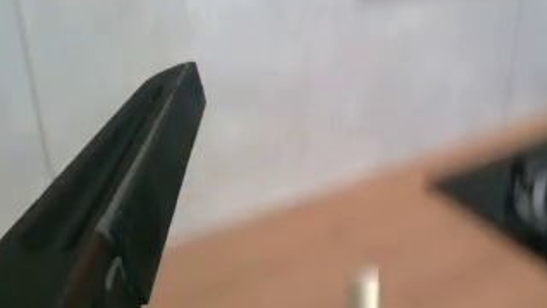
Depth estimate for the point at 534,186, please. Report lengths in mm. A rough figure will do.
Answer: 884 mm
Please tell me the depth of the point at 506,238 as seen from the camera. Report lengths in mm. A rough figure will do.
Answer: 800 mm
Find the distance between the point at 267,124 and the camera. Report lengths in mm. A rough figure will do.
Answer: 833 mm
Between the point at 176,248 and the point at 506,238, what's the distance? Report lengths in mm. A rough figure will do.
Answer: 470 mm
Where along the depth axis is the point at 534,78, counting from the camera? Report lengths in mm. A rough figure will do.
Answer: 1042 mm
How far is it from the point at 485,179 over to the point at 267,124? Report lengths in mm. A rough figure will do.
Answer: 393 mm
Camera distance of the point at 485,179? Report lengths in mm. A rough figure will do.
Answer: 929 mm
which one closer to camera, the point at 460,45 or the point at 176,248?
Answer: the point at 176,248
